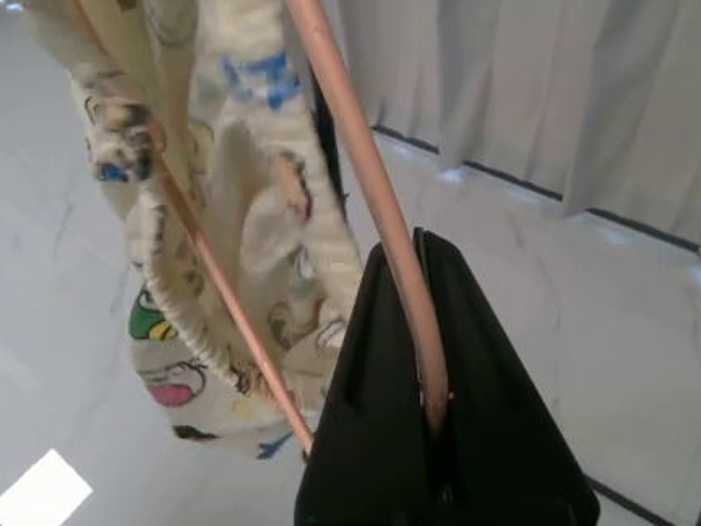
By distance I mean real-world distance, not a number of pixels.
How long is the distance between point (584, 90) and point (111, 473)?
1.440 meters

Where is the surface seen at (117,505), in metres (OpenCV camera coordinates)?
(-0.495, 0.517, 1.112)

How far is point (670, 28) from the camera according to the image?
109.5 cm

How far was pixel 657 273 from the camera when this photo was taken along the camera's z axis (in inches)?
53.48

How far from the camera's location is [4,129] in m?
2.106

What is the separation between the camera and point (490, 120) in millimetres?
1545

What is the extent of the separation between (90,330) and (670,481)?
1446mm

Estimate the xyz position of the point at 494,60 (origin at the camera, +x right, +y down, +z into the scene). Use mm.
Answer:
(390, -547, 1401)

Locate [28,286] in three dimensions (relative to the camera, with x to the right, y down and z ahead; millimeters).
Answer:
(-950, 70, 1555)

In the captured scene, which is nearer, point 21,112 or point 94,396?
point 94,396

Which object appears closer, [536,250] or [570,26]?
[570,26]

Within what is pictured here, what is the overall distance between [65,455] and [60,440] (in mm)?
44

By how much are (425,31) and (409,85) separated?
21.8 cm

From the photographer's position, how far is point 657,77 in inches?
46.63

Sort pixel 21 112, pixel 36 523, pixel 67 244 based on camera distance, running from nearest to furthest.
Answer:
pixel 36 523, pixel 67 244, pixel 21 112

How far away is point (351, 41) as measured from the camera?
162.7cm

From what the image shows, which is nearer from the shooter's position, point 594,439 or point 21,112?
point 594,439

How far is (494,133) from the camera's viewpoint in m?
1.573

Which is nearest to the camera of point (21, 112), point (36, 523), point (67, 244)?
point (36, 523)

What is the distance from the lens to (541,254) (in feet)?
4.737

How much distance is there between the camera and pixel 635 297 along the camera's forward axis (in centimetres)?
132.0

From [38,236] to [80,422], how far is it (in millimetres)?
735

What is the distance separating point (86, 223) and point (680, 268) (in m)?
1.778
